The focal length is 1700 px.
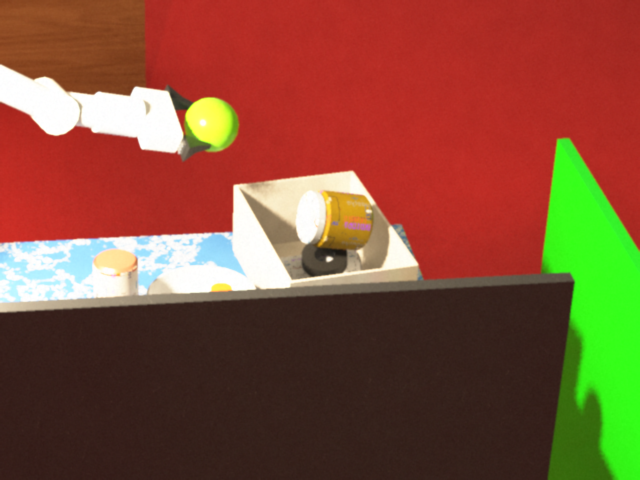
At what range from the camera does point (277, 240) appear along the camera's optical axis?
2.785 metres

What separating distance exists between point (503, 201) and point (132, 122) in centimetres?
231.0

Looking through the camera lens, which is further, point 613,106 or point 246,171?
point 613,106

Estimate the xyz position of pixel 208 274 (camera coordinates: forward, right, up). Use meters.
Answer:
(2.636, -0.173, -0.053)

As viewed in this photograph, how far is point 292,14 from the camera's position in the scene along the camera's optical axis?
5755 millimetres

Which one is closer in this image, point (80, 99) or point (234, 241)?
point (80, 99)

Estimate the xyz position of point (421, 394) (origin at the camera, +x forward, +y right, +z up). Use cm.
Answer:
(202.1, 12.0, -18.3)

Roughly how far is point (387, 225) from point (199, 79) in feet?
9.020

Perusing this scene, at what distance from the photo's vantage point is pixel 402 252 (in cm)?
257.3

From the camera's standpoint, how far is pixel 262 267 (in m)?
2.606

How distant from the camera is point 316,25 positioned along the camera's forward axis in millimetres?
5683

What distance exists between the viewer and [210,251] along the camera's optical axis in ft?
9.073

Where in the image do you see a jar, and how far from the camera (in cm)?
(335,219), 256.4 cm

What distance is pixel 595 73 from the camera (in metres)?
5.445

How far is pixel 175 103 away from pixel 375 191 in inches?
84.00

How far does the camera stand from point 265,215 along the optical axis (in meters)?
2.753

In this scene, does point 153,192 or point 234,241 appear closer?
point 234,241

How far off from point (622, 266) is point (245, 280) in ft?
1.873
